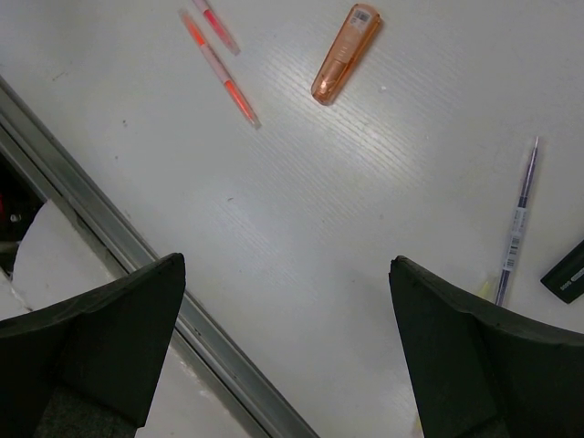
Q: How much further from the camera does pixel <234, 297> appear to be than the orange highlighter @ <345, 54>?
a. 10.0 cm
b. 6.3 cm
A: b.
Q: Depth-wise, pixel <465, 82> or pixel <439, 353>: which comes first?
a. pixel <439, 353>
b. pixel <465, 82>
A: a.
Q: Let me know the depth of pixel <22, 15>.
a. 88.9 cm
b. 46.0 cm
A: b.
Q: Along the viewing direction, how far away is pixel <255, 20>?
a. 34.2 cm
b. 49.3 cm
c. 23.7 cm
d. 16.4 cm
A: a.
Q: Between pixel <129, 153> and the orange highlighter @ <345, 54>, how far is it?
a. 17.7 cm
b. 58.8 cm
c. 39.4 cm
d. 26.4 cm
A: d.
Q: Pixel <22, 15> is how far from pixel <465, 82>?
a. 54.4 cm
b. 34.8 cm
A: a.
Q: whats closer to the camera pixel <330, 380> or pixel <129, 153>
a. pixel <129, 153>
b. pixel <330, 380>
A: b.
